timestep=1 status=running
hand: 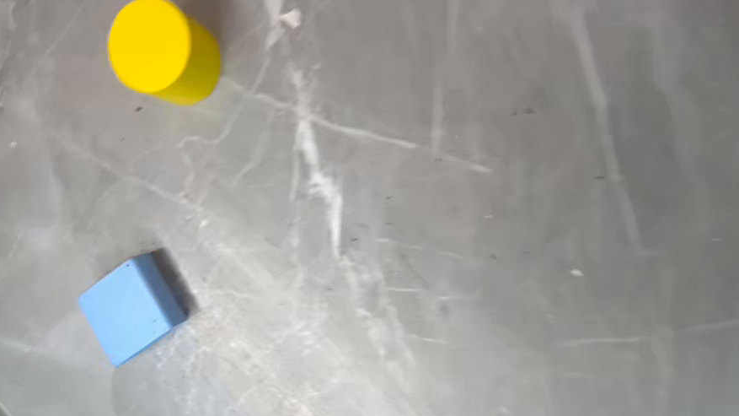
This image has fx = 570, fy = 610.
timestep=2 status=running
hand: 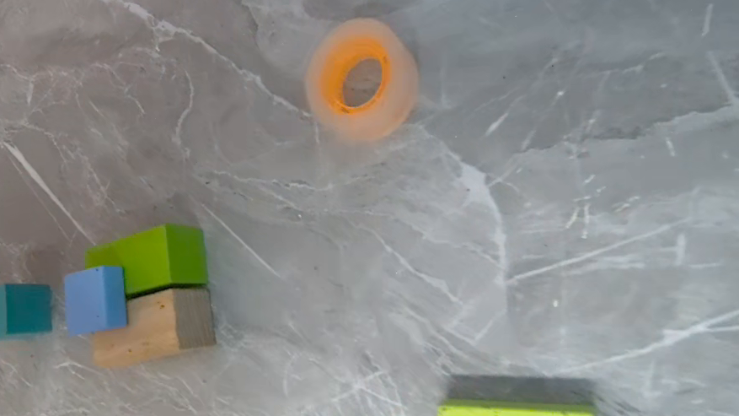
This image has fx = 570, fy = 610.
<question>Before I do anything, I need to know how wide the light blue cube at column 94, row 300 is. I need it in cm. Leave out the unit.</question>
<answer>3.3</answer>
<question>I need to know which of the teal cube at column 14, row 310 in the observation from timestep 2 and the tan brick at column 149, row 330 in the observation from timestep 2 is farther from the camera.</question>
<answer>teal cube</answer>
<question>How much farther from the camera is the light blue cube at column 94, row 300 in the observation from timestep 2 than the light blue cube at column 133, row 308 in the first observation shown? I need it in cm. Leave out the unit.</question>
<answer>7.5</answer>
